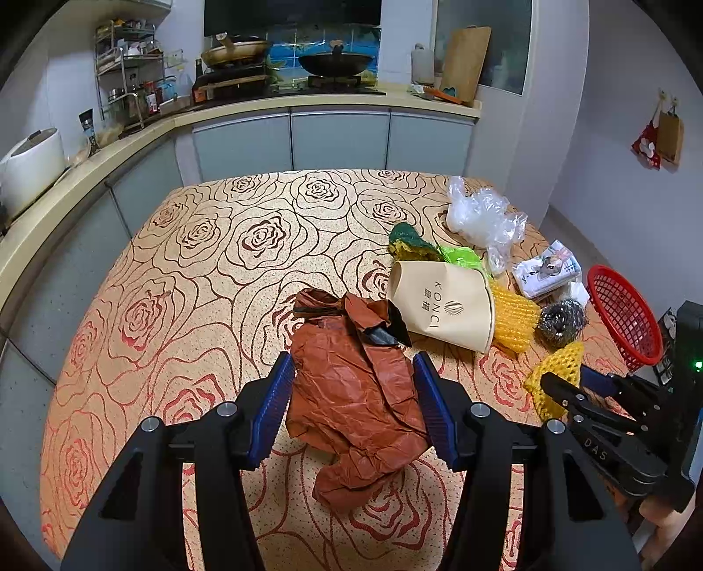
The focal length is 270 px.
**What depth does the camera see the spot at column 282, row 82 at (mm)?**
The depth is 1057 millimetres.

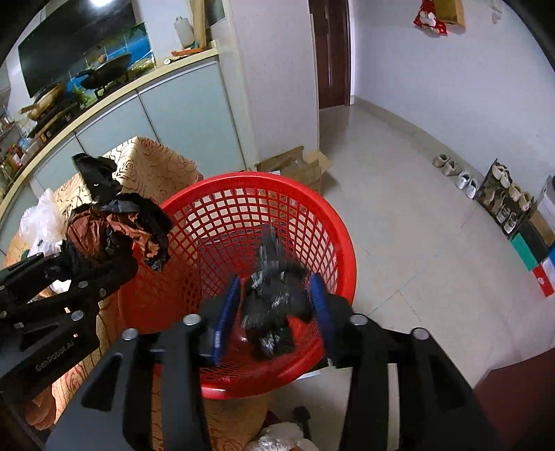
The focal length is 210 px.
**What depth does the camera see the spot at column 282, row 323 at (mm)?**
The depth is 110 millimetres.

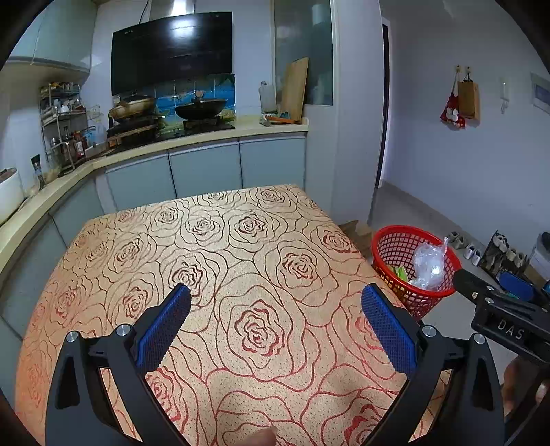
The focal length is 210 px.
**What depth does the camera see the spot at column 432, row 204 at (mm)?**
The depth is 1699 millimetres.

